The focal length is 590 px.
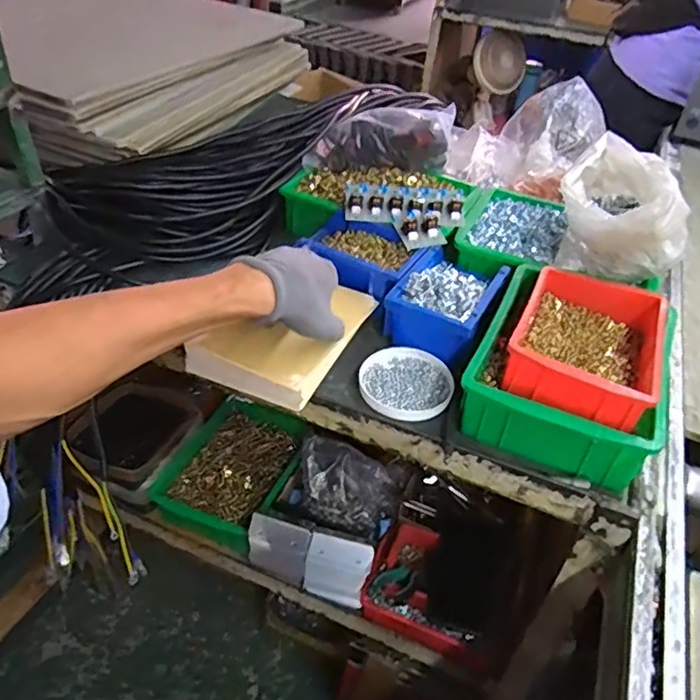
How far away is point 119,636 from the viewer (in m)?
1.13

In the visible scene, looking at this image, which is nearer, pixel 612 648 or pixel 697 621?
pixel 697 621

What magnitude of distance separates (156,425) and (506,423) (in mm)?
610

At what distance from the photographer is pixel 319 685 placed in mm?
1085

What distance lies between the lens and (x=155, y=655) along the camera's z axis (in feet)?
3.67

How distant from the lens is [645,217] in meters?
0.61

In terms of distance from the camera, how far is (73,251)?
0.73 m

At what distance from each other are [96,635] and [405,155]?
3.408 ft

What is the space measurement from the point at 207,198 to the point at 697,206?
34.33 inches

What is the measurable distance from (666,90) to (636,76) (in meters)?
0.09

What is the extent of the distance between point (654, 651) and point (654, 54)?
1309mm

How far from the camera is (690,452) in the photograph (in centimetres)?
61.5

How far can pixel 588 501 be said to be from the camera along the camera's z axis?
54.0 centimetres

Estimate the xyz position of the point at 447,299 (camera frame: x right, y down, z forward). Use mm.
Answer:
(107, -56, 648)

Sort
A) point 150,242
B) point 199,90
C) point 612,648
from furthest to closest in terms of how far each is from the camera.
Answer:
point 199,90
point 150,242
point 612,648

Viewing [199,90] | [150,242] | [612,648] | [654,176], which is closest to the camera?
[612,648]

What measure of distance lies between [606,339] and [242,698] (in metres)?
0.91

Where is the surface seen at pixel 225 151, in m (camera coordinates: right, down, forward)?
(-0.188, -0.298, 0.886)

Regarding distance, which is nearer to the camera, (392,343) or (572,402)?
(572,402)

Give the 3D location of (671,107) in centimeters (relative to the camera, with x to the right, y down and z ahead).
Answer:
(70.9, -53.5, 129.7)

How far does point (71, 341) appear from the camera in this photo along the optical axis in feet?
1.30

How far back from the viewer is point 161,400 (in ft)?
3.24

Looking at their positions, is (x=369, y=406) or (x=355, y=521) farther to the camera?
(x=355, y=521)
